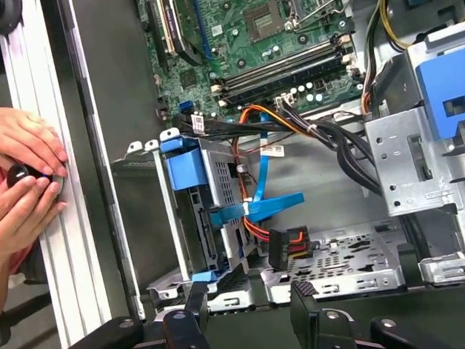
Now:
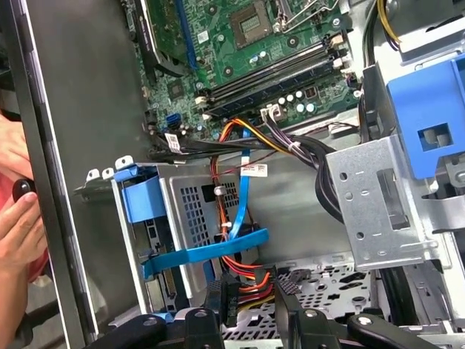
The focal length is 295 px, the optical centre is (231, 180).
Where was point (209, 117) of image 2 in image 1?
[225, 104]
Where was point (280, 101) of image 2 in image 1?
[292, 91]
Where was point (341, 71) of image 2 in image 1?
[346, 66]
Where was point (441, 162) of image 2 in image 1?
[459, 126]
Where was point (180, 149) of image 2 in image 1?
[204, 130]
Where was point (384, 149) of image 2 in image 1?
[412, 118]
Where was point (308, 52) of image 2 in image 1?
[317, 49]
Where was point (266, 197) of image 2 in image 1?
[275, 179]
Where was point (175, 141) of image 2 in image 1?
[201, 123]
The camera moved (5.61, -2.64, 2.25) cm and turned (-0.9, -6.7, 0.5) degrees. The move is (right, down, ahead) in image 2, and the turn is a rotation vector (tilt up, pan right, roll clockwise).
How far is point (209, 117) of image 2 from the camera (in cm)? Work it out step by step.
Same point in image 1: (225, 104)
Lens distortion: small
With the camera's turn undone = (225, 104) rotated by (0.9, 6.7, -0.5) degrees = (259, 99)
Disparity in x = 259 - 209 = 50 px
Pixels from centre = 259 - 231 = 28 px
Depth = (focal length * move right - pixels from centre * move ahead) / disparity = (295 * 5.61 - 28 * 2.25) / 50 = (1654.95 - 63) / 50 = 1591.95 / 50 = 31.8 cm
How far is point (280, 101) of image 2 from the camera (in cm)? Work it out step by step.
Same point in image 1: (292, 91)
Lens distortion: small
With the camera's turn undone = (292, 91) rotated by (0.9, 6.7, -0.5) degrees = (329, 82)
Disparity in x = 329 - 280 = 49 px
Pixels from centre = 329 - 231 = 98 px
Depth = (focal length * move right - pixels from centre * move ahead) / disparity = (295 * 5.61 - 98 * 2.25) / 49 = (1654.95 - 220.5) / 49 = 1434.45 / 49 = 29.3 cm
